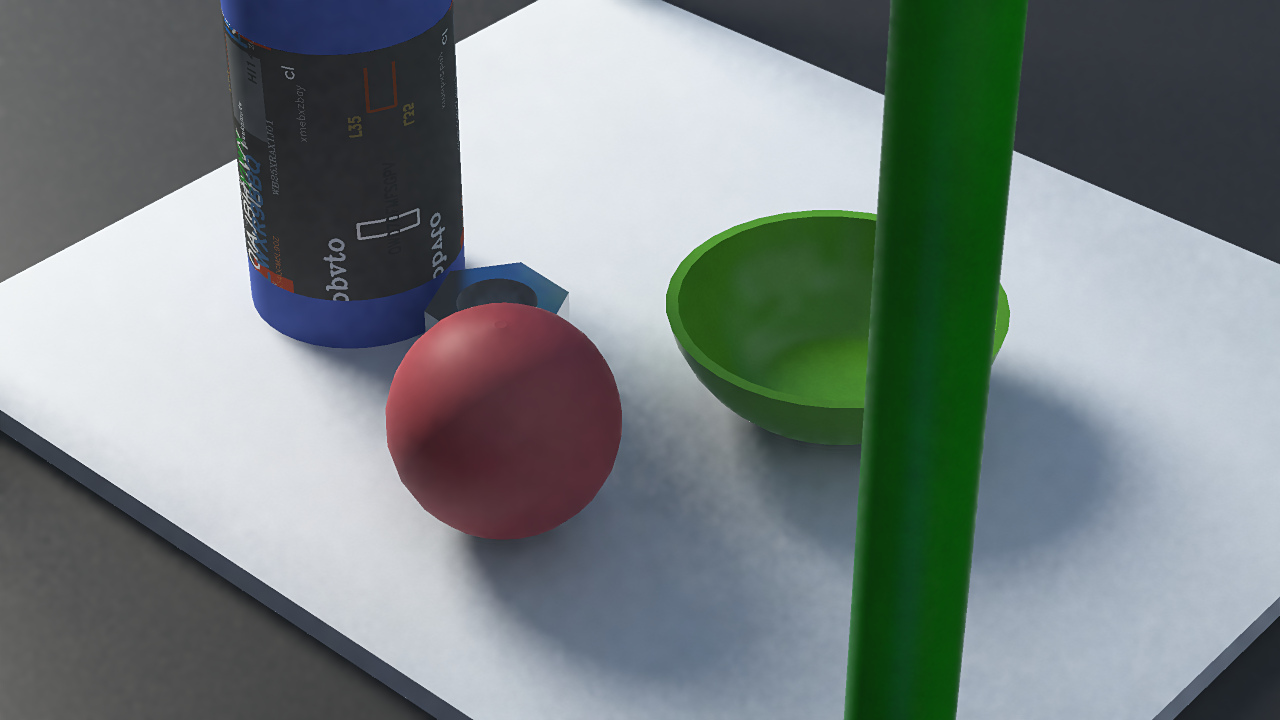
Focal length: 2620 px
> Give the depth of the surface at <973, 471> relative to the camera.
42.2 centimetres.
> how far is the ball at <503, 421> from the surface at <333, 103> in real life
10.1 centimetres.
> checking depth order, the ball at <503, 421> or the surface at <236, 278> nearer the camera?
The ball at <503, 421>.
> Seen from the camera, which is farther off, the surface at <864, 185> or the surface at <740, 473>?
The surface at <864, 185>.
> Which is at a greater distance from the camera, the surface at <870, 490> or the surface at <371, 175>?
The surface at <371, 175>.
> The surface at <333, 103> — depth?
62.9 centimetres.
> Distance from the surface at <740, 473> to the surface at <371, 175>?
11.6 centimetres.
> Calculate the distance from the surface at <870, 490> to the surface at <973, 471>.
1.7 centimetres.
